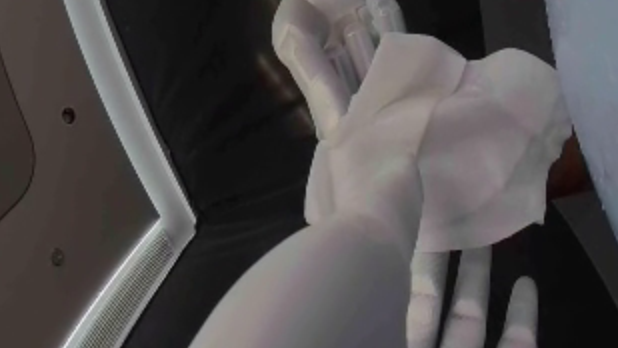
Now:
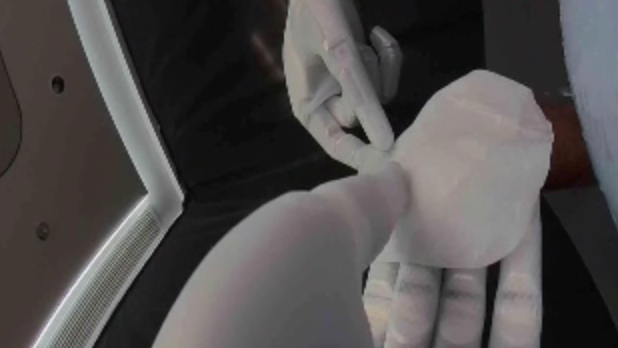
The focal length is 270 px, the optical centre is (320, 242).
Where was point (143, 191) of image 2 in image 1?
[155, 215]
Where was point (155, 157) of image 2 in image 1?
[166, 181]
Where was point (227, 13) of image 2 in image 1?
[231, 36]
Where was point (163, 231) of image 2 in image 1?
[175, 254]
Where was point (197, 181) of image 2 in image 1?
[208, 203]
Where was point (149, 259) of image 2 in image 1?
[163, 282]
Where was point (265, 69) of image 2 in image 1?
[271, 89]
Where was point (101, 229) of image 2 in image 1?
[114, 254]
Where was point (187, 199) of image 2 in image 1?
[199, 221]
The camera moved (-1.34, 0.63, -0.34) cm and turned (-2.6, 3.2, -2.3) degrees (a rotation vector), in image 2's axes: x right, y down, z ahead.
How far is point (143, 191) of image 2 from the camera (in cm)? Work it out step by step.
Same point in image 1: (155, 215)
Lens distortion: too large to triangulate
Estimated depth ≈ 129.3 cm
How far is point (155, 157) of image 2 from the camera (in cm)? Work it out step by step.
Same point in image 1: (166, 181)
Lens distortion: too large to triangulate
Estimated depth ≈ 135.4 cm
